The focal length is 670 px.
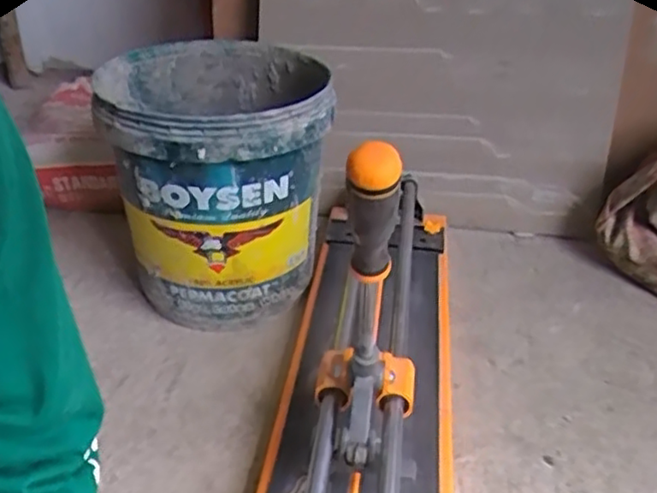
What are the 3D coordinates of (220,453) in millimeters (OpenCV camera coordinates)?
(-122, 232, 749)

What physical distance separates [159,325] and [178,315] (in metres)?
0.032

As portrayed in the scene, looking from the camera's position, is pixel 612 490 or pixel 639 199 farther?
pixel 639 199

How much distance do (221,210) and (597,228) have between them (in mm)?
619

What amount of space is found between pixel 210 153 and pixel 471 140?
50.3 cm

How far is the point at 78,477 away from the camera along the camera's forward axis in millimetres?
412

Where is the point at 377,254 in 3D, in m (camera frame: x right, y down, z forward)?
(0.034, 0.006, 0.460)

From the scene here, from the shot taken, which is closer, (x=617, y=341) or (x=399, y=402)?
(x=399, y=402)

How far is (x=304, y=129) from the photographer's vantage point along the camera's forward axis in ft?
2.518

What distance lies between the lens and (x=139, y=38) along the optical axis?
1452mm

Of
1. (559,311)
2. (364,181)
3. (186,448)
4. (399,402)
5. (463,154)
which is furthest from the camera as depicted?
(463,154)

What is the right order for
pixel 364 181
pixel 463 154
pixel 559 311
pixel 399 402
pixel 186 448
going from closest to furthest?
pixel 364 181 → pixel 399 402 → pixel 186 448 → pixel 559 311 → pixel 463 154

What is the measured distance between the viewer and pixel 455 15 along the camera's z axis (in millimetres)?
972

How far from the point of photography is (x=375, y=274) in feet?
1.591

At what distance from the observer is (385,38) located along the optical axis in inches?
41.98

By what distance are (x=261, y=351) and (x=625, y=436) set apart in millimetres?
464

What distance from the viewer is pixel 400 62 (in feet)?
3.525

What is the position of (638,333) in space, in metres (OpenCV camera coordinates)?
(0.440, 0.123, 0.946)

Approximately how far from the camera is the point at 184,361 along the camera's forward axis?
2.856 ft

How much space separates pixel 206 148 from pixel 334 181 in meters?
0.418

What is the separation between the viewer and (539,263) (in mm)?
1072

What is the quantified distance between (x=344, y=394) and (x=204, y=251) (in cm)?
26.2

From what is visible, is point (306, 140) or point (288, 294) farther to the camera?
point (288, 294)
